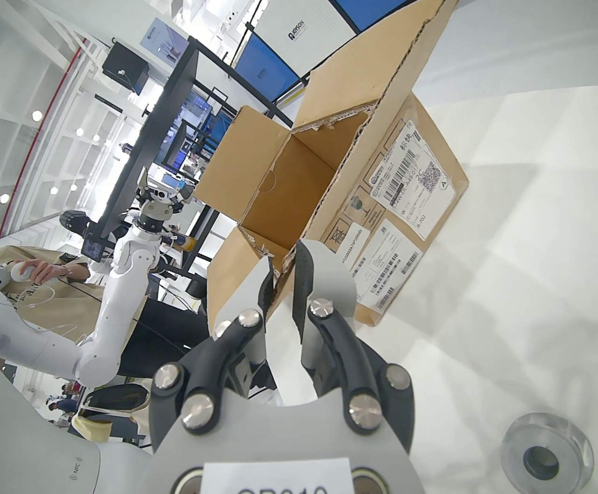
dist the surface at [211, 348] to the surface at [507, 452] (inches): 10.2
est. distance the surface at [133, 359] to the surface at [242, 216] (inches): 28.0
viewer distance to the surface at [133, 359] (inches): 30.3
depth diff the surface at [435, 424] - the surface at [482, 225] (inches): -1.7
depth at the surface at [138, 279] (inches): 23.1
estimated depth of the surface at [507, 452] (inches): 6.4
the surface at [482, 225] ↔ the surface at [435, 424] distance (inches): 8.7
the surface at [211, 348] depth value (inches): 2.8
